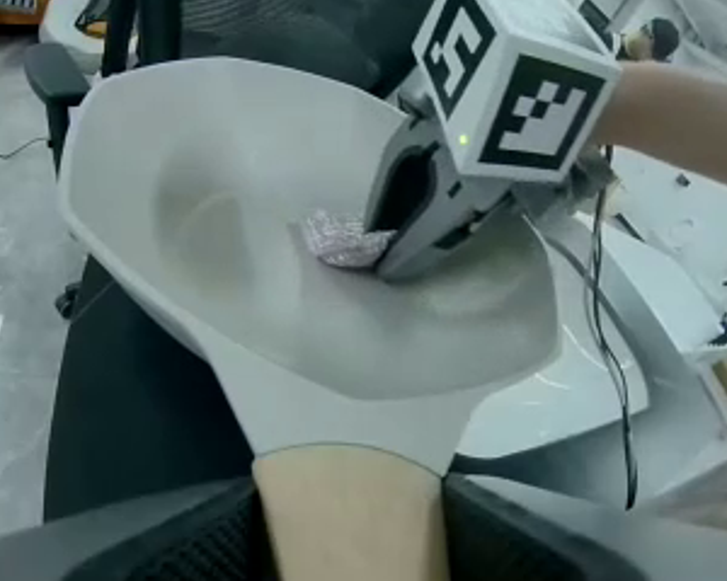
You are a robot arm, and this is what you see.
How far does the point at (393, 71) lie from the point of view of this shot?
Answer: 59.9cm
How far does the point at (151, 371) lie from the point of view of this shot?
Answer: 17.7cm
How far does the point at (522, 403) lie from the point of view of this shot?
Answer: 28.2cm
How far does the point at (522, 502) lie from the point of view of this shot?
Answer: 7.1cm
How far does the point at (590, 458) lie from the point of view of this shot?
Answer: 26.9cm
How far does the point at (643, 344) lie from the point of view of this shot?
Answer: 47.4cm
